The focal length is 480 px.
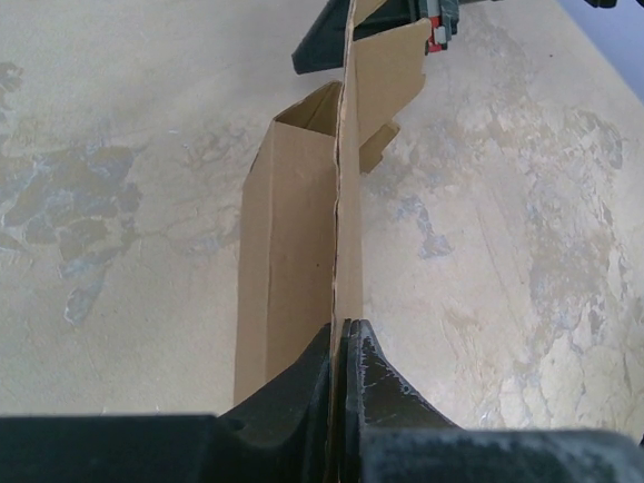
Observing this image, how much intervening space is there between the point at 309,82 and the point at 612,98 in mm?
357

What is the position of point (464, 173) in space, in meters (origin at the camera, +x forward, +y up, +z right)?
(0.410, 0.060, 0.125)

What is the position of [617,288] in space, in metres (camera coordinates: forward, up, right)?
(0.425, -0.045, 0.280)

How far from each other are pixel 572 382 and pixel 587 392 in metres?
0.019

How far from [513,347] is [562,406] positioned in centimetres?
6.4

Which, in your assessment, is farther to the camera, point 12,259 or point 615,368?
point 615,368

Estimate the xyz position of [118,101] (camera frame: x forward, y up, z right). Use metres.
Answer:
(0.338, 0.094, -0.136)

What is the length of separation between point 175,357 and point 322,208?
132 millimetres

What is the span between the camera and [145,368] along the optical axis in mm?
293

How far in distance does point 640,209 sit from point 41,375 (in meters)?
0.531

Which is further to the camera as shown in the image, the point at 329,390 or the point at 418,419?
the point at 329,390

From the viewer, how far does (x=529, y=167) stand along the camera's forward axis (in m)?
0.436

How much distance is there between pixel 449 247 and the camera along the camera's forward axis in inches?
15.06

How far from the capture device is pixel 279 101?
1.234ft

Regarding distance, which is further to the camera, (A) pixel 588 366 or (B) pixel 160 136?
(A) pixel 588 366

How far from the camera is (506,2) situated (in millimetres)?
498

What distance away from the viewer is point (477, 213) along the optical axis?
0.401 metres

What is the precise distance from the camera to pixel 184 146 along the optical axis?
342mm

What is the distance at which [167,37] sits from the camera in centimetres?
36.5

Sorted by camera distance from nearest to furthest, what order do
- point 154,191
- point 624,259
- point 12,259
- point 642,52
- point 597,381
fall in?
point 12,259 → point 154,191 → point 597,381 → point 624,259 → point 642,52

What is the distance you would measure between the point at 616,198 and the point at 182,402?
0.441m

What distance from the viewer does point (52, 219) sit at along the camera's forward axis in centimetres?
30.4

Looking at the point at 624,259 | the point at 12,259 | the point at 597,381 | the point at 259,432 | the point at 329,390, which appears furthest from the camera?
the point at 624,259
